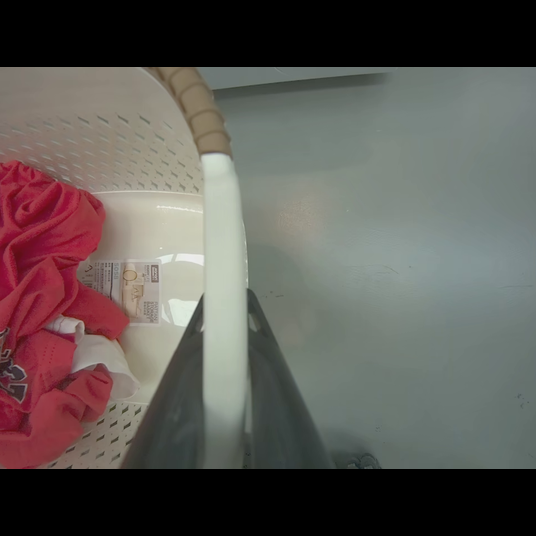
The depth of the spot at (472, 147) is 0.401 metres.
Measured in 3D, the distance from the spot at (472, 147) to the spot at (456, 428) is 0.381 metres.
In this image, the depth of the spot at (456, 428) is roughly 0.379 metres.
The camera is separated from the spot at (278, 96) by 0.433 metres.
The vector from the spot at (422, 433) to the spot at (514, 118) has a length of 0.436 metres.
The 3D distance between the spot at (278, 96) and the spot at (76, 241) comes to 0.368 metres.
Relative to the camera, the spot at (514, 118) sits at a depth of 0.390 metres.
